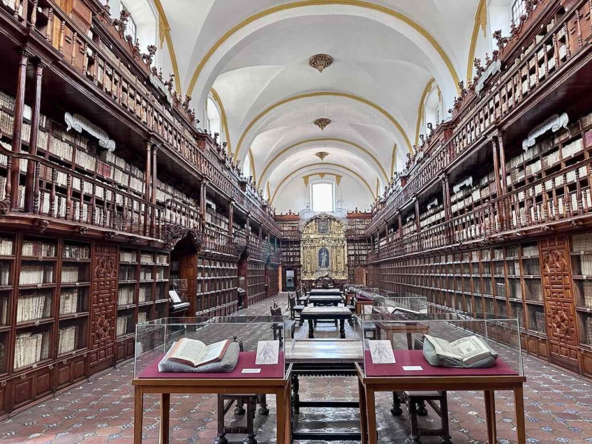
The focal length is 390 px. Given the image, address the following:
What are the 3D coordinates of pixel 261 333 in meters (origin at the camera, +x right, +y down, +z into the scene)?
(-0.26, 0.82, 2.85)

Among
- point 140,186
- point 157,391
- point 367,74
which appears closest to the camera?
point 157,391

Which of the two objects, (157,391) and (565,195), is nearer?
(157,391)

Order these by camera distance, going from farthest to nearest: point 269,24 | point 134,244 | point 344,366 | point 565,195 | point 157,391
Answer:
point 269,24 > point 134,244 > point 565,195 > point 344,366 > point 157,391

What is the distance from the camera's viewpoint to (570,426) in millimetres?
3373

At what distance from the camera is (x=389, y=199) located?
19.6m

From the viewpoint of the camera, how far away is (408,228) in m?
17.7

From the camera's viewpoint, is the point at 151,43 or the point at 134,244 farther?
the point at 151,43

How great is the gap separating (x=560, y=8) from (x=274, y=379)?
7326mm

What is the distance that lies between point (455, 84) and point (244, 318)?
11.7 meters

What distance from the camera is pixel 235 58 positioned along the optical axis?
555 inches

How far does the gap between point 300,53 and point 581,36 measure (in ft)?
37.8

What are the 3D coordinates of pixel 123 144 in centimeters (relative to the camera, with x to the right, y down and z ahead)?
(-342, -154, 772)

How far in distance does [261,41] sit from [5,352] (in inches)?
497

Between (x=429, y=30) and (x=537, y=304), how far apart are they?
30.9 ft

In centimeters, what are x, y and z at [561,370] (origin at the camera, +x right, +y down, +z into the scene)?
(366, 205, 537)

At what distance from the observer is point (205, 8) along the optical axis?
1098 centimetres

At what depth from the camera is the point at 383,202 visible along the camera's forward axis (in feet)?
72.5

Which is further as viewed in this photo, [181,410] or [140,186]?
[140,186]

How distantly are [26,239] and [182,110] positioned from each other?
704 cm

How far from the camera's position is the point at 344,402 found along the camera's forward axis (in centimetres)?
359

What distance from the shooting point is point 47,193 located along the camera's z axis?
4887 mm

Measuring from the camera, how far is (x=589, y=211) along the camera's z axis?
4.85 meters
